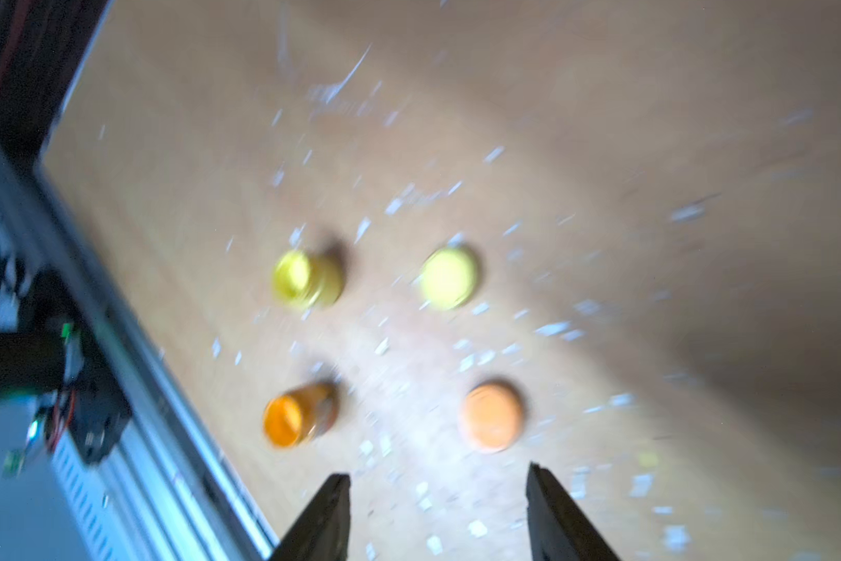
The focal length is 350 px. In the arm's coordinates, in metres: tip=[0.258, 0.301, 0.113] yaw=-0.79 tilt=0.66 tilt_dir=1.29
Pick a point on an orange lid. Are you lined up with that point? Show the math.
Orange lid: pixel (491, 417)
Where the gripper would land if lowered straight down: (496, 411)
Offset right in the picture ≈ -0.003 m
Offset up in the picture ≈ -0.003 m
Picture right, in the arm's axes = (cos(yaw), sin(yaw)) = (cos(-0.79), sin(-0.79)) = (0.704, -0.710)
Picture up, in the arm's axes = (-sin(yaw), cos(yaw)) = (0.710, 0.704)
Move = offset right × picture right + offset up × picture up = -0.003 × (0.704, -0.710) + (-0.003) × (0.710, 0.704) = (-0.004, 0.000) m
Goal = tip + move = (0.258, 0.301) + (-0.004, 0.000) = (0.254, 0.301) m
Length of the move = √((-0.004)² + 0.000²) = 0.004 m
Lined up (within 0.02 m)? 0.004 < 0.02, so yes
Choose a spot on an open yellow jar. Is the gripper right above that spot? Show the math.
Open yellow jar: pixel (306, 278)
Where the gripper would land if lowered straight down: (496, 411)
Offset right in the picture ≈ -0.113 m
Offset up in the picture ≈ 0.070 m
Picture right, in the arm's axes = (cos(yaw), sin(yaw)) = (cos(-0.79), sin(-0.79)) = (0.704, -0.710)
Picture up, in the arm's axes = (-sin(yaw), cos(yaw)) = (0.710, 0.704)
Move = offset right × picture right + offset up × picture up = -0.113 × (0.704, -0.710) + 0.070 × (0.710, 0.704) = (-0.030, 0.130) m
Goal = tip + move = (0.258, 0.301) + (-0.030, 0.130) = (0.228, 0.431) m
Length of the move = √((-0.030)² + 0.130²) = 0.133 m
Lined up (within 0.02 m)? 0.133 ≥ 0.02, so no
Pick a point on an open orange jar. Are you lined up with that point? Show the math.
Open orange jar: pixel (297, 414)
Where the gripper would land if lowered straight down: (496, 411)
Offset right in the picture ≈ -0.115 m
Offset up in the picture ≈ -0.007 m
Picture right, in the arm's axes = (cos(yaw), sin(yaw)) = (cos(-0.79), sin(-0.79)) = (0.704, -0.710)
Picture up, in the arm's axes = (-sin(yaw), cos(yaw)) = (0.710, 0.704)
Move = offset right × picture right + offset up × picture up = -0.115 × (0.704, -0.710) + (-0.007) × (0.710, 0.704) = (-0.086, 0.077) m
Goal = tip + move = (0.258, 0.301) + (-0.086, 0.077) = (0.172, 0.378) m
Length of the move = √((-0.086)² + 0.077²) = 0.115 m
Lined up (within 0.02 m)? 0.115 ≥ 0.02, so no
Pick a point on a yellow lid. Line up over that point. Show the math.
Yellow lid: pixel (448, 277)
Where the gripper would land if lowered straight down: (496, 411)
Offset right in the picture ≈ -0.026 m
Offset up in the picture ≈ 0.070 m
Picture right, in the arm's axes = (cos(yaw), sin(yaw)) = (cos(-0.79), sin(-0.79)) = (0.704, -0.710)
Picture up, in the arm's axes = (-sin(yaw), cos(yaw)) = (0.710, 0.704)
Move = offset right × picture right + offset up × picture up = -0.026 × (0.704, -0.710) + 0.070 × (0.710, 0.704) = (0.031, 0.068) m
Goal = tip + move = (0.258, 0.301) + (0.031, 0.068) = (0.289, 0.369) m
Length of the move = √(0.031² + 0.068²) = 0.075 m
Lined up before moving (within 0.02 m)? 0.075 ≥ 0.02, so no
